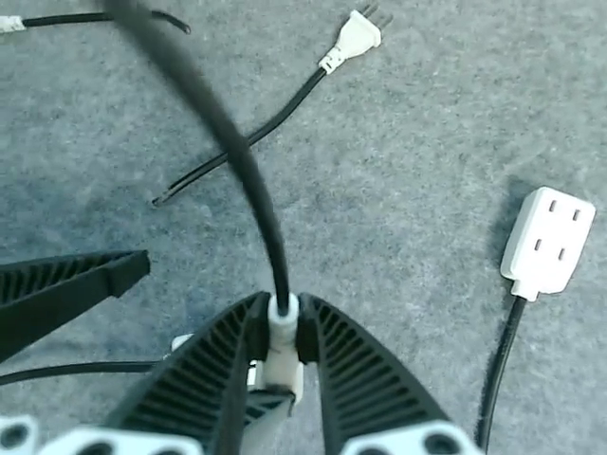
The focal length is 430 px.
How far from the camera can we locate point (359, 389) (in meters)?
0.091

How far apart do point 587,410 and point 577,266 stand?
72 mm

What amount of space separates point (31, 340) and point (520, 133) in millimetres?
250

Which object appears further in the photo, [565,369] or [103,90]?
[103,90]

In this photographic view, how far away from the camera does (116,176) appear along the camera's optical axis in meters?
0.259

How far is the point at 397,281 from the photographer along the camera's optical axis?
232 millimetres

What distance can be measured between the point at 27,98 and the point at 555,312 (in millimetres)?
340

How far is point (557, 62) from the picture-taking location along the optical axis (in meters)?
0.248

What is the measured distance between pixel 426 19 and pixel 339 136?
0.301 ft

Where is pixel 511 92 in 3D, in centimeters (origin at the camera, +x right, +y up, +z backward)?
(11.3, 7.8, -24.8)

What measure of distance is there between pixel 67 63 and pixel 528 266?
0.992 feet

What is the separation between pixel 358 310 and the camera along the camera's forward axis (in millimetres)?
230

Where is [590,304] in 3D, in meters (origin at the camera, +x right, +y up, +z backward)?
(0.142, -0.040, -0.221)

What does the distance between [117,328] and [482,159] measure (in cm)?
22.5

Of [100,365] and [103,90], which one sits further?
[103,90]

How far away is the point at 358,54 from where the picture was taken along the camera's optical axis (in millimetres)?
260

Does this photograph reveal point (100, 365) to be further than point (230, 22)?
No

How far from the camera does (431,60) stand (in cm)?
25.7

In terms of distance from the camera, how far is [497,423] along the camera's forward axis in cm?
21.3

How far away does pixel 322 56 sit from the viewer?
0.864ft

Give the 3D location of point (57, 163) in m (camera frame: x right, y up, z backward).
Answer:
(-0.159, 0.040, -0.265)
